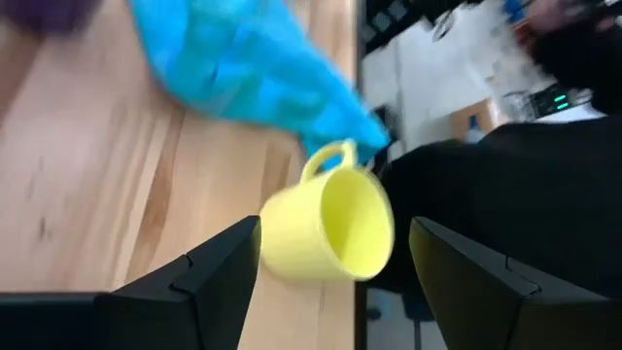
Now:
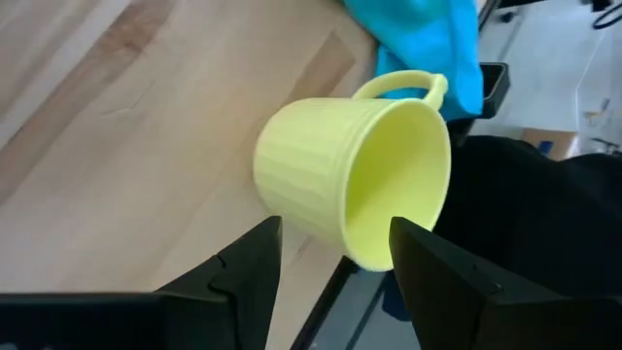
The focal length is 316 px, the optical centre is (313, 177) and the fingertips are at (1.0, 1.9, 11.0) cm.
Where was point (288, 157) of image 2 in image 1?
[282, 238]
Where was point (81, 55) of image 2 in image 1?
[133, 243]
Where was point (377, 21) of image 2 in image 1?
[293, 123]
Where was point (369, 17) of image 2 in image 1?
[287, 122]
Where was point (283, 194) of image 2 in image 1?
[289, 261]
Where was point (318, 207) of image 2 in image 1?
[314, 258]
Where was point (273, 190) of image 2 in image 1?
[281, 262]
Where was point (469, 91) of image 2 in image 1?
[373, 134]
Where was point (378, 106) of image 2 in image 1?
[319, 180]
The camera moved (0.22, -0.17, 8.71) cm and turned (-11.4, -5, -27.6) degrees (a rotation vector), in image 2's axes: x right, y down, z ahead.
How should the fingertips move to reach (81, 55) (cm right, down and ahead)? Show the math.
Match in image 1: (133, 243)
Lens distortion: small
Corrected for the turn = (133, 243) rotated by (11.4, 5, 27.6) degrees = (171, 100)
Shift in x = 171 − 81 = 90 px
Pixels from centre = 171 − 313 = -142 px
Depth = (focal length × move right − pixels from centre × move ahead) ÷ shift = (316 × 0.22 − (-142) × 8.71) ÷ 90 = (69.52 − (-1236.82)) ÷ 90 = 1306.34 ÷ 90 = 14.5 cm
Right of the camera ≈ -10.8 cm
Down from the camera ≈ -5.7 cm
Offset = (right, down, depth) − fingertips = (-10.8, -5.7, 14.5) − (1.0, 1.9, 11.0) = (-11.8, -7.6, 3.5) cm
Would closing now pinch that exact spot? no
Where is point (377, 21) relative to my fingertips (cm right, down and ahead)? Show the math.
Match in image 1: (293, 123)
Lens distortion: small
Corrected for the turn = (293, 123) rotated by (11.4, 5, 27.6) degrees = (364, 61)
Shift in y = 61 − 21 = 40 px
Pixels from centre = 61 − 177 = -116 px
Depth = (focal length × move down − pixels from centre × move ahead) ÷ shift = (316 × (-0.17) − (-116) × 8.71) ÷ 40 = (-53.72 − (-1010.36)) ÷ 40 = 956.64 ÷ 40 = 23.9 cm
Right of the camera = (x − centre x) × depth ÷ focal length = (377 − 313) × 23.9 ÷ 316 = 4.8 cm
Down from the camera = (y − centre y) × depth ÷ focal length = (21 − 177) × 23.9 ÷ 316 = -11.8 cm
Offset = (right, down, depth) − fingertips = (4.8, -11.8, 23.9) − (1.0, 1.9, 11.0) = (3.8, -13.7, 12.9) cm
Would closing now pinch that exact spot? no
